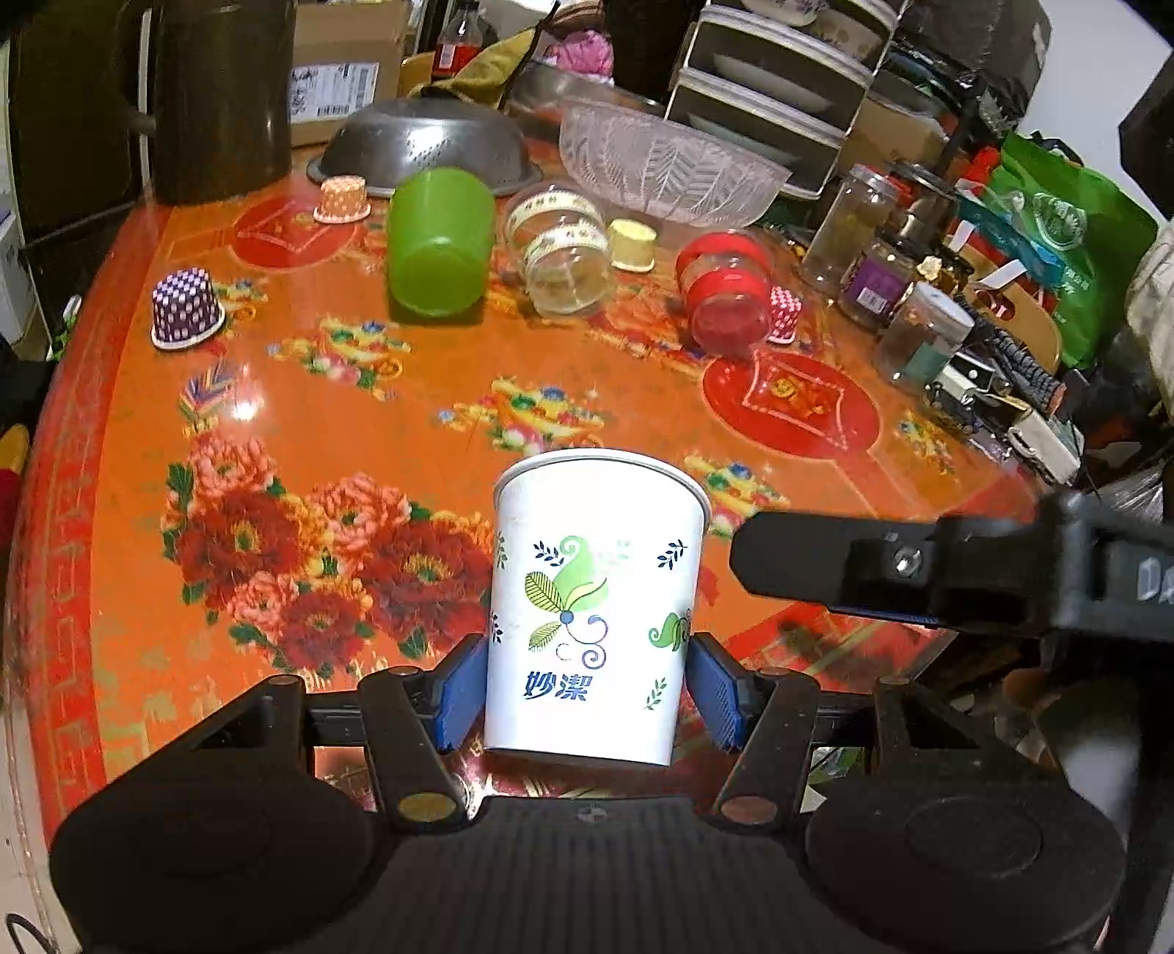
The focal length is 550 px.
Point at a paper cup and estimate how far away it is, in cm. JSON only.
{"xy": [596, 561], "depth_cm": 12.9}
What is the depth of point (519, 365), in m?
0.289
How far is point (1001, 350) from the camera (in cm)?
44.8
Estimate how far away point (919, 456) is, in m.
0.351
